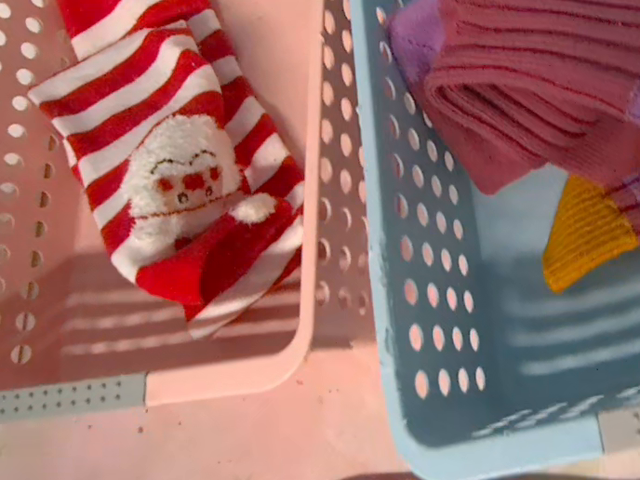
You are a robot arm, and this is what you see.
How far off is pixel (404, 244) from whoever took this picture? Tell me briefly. That's 23.8cm.
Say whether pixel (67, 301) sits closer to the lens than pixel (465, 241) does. No.
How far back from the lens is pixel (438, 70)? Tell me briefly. Somewhere near 24.2cm.
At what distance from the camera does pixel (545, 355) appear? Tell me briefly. It's about 26.6cm away.
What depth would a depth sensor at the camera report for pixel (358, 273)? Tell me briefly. I'd estimate 27.1cm.
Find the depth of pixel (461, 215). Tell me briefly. Estimated at 28.1cm.
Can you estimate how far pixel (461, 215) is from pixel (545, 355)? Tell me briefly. It's about 6.9cm.
